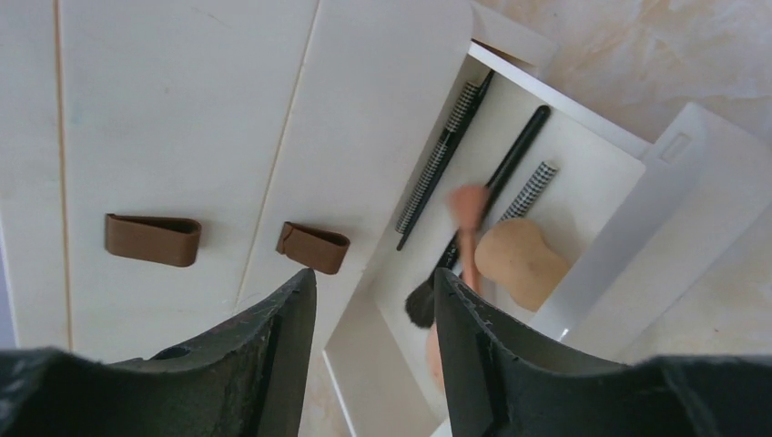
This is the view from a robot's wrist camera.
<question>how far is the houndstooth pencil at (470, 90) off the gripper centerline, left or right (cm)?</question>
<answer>6.1 cm to the right or so.</answer>
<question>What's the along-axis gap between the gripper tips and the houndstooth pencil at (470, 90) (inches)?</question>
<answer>I'd say 6.1 in.</answer>
